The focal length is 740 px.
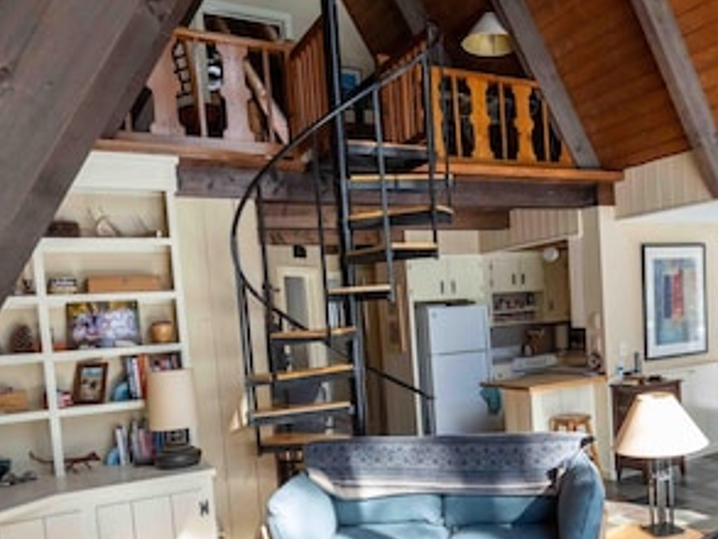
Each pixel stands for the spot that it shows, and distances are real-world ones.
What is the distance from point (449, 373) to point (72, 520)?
365 cm

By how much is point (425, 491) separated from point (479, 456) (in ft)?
1.09

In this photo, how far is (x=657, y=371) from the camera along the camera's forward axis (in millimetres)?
6085

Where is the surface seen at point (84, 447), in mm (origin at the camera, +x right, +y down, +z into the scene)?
(-1511, 1025, 4398)

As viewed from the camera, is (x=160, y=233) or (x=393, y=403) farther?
(x=393, y=403)

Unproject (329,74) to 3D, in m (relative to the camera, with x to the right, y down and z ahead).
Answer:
(-0.13, -1.08, 4.45)

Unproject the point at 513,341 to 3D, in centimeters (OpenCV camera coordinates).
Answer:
(170, 80, 787)

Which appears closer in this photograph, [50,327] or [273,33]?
[50,327]

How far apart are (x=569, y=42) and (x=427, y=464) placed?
10.4 ft

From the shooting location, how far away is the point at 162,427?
3.97 m

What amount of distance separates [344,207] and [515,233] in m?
3.06

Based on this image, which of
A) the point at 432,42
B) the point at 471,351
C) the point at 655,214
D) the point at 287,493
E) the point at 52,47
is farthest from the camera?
the point at 471,351

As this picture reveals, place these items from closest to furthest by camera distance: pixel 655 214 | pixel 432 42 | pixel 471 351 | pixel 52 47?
pixel 52 47, pixel 432 42, pixel 655 214, pixel 471 351

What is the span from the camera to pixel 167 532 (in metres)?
3.88

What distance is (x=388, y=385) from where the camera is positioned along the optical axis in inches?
309

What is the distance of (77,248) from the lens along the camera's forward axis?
4.27 m

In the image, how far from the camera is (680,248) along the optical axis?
6.23 m

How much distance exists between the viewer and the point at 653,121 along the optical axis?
202 inches

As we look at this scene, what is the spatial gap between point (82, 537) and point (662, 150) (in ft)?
14.7

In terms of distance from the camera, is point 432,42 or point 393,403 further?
point 393,403

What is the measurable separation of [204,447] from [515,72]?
408 cm

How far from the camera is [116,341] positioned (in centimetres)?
439

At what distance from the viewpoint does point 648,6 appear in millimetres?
4305
